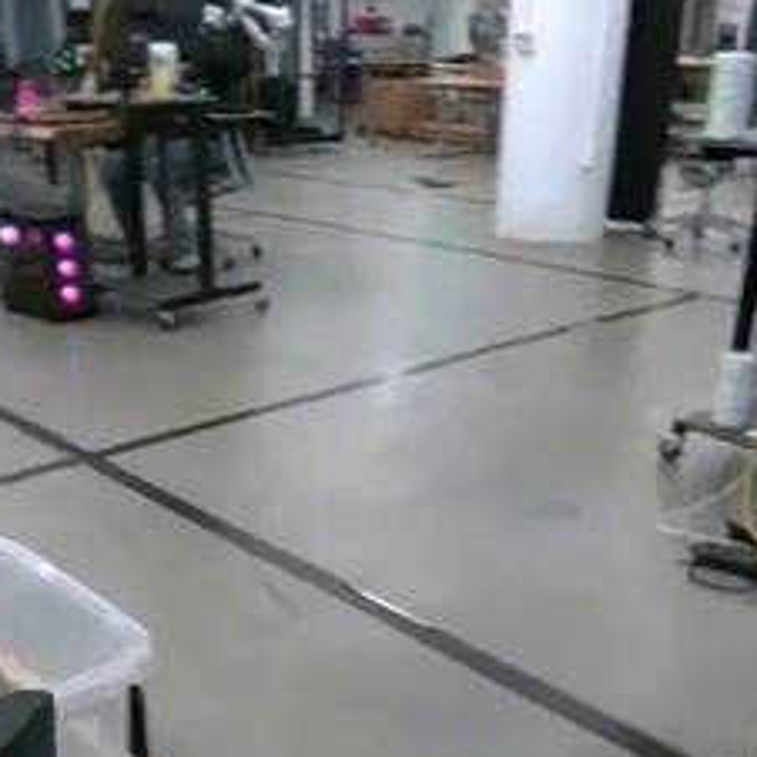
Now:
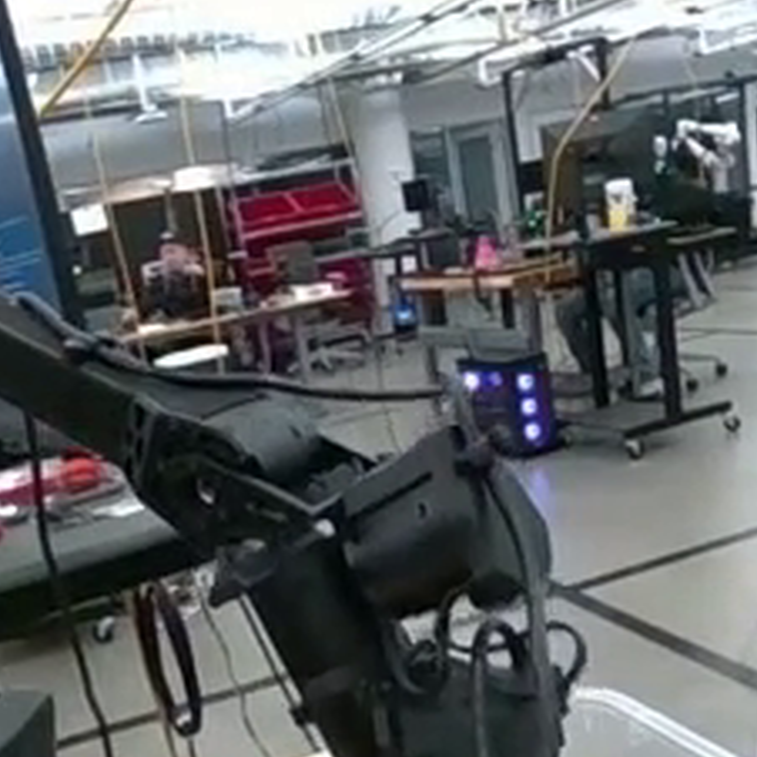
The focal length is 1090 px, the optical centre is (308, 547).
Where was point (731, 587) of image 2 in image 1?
[244, 459]
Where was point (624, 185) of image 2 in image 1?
[169, 50]
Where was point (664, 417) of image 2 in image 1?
[198, 291]
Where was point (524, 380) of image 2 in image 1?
[62, 239]
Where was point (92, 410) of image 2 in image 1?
moved
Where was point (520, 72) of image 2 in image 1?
out of view
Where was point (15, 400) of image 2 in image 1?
moved
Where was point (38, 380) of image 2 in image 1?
moved
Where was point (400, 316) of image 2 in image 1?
out of view
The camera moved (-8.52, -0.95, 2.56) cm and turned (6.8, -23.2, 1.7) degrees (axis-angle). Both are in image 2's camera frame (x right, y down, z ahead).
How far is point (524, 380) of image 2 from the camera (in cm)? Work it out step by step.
In image 1: (62, 239)
Lens distortion: small
Corrected for the turn = (62, 239) rotated by (-6.8, 23.2, -1.7) degrees = (504, 379)
Disparity in x = 504 - 524 = -20 px
Pixels from centre = 504 - 308 = 196 px
Depth = (focal length * move right - pixels from centre * move ahead) / disparity = (1090 * (-8.52) - 196 * 2.56) / (-20) = (-9286.8 - 501.76) / (-20) = -9788.56 / (-20) = 489.4 cm
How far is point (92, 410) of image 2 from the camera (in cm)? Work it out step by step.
In image 1: it moved, so can't triangulate
Depth by eye ~ 50.8 cm
